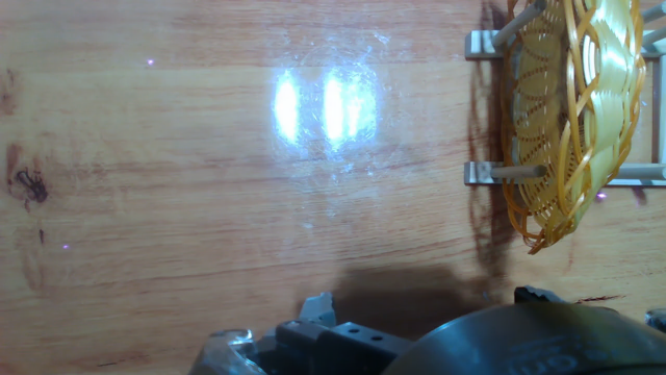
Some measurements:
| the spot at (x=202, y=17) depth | 422mm |
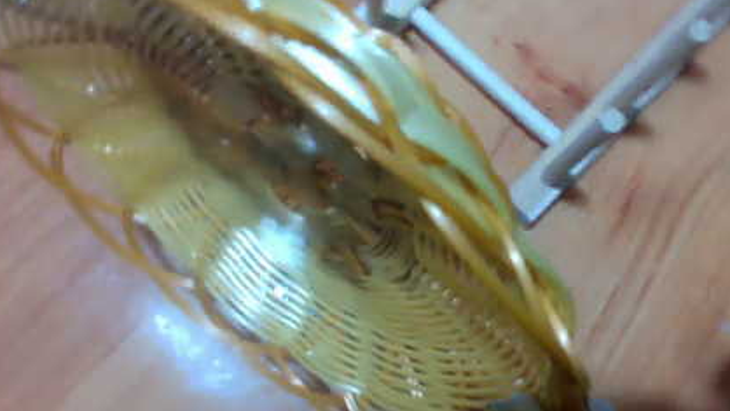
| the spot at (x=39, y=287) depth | 371mm |
